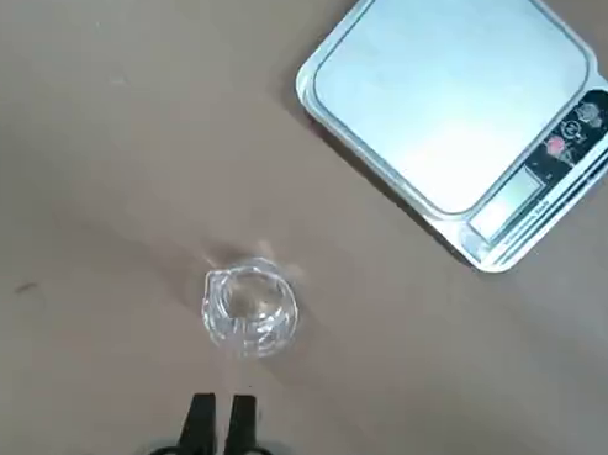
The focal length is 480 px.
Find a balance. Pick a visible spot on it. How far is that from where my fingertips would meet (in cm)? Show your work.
Where the fingertips would meet: at (225, 421), depth ≈ 15.6 cm
Balance: at (453, 80), depth ≈ 30.8 cm
Ahead = object depth - fingertip depth = 30.8 - 15.6 = 15.2 cm
Right of the fingertips ≈ 13.9 cm
Down from the fingertips ≈ -17.1 cm
Straight-line distance = √(ahead² + right² + down²) = √(15.2² + 13.9² + (-17.1)²) = 26.8 cm
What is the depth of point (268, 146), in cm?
35.2
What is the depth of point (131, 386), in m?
0.382
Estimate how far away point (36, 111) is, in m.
0.353
